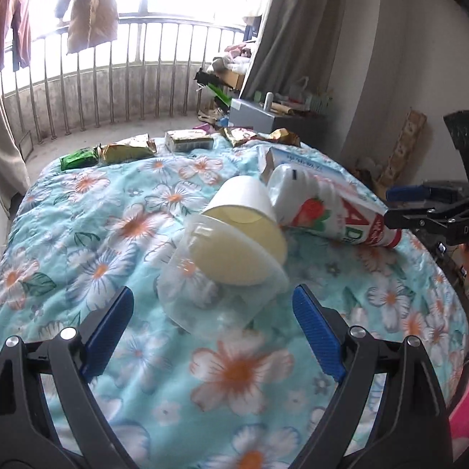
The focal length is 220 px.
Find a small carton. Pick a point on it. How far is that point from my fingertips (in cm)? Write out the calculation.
Where the fingertips would meet: pixel (213, 288), depth ≈ 13.1 cm
Small carton: pixel (189, 140), depth ≈ 35.0 cm
Forward = object depth - fingertip depth = 35.0 - 13.1 = 21.9 cm
Right of the fingertips ≈ -4.0 cm
Down from the fingertips ≈ -18.6 cm
Straight-line distance = √(forward² + right² + down²) = √(21.9² + (-4.0)² + (-18.6)²) = 29.0 cm
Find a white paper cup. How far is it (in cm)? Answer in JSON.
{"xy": [245, 213], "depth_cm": 15.0}
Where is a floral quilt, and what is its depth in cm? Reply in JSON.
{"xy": [141, 231], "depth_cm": 20.3}
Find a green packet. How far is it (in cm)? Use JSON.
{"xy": [79, 158], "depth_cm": 30.0}
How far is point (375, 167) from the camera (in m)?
1.340
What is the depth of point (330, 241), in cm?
22.9
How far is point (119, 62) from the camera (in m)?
1.406
